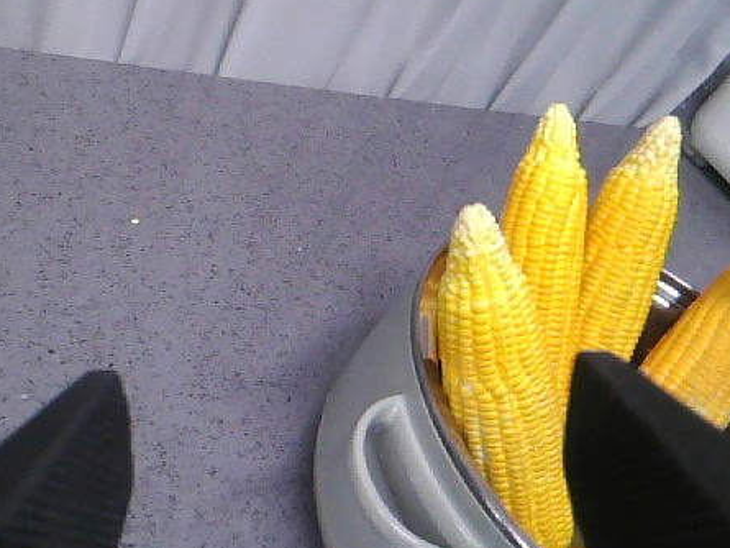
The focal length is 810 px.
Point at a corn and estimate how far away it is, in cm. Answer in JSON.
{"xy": [491, 358], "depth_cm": 32.3}
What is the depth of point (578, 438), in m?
0.12
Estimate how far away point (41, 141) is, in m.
0.55
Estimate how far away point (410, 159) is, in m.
0.72
